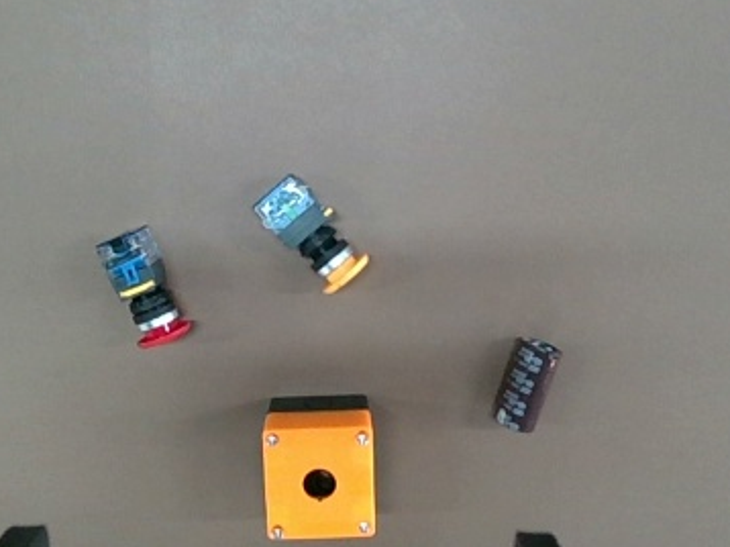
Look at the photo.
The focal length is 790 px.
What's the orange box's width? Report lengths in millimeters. 71 millimetres
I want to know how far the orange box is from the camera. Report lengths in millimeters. 526 millimetres
